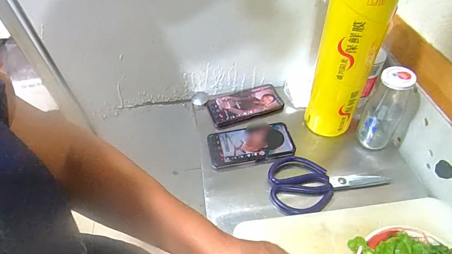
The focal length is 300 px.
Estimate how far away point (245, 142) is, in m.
0.588
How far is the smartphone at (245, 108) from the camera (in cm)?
66.3
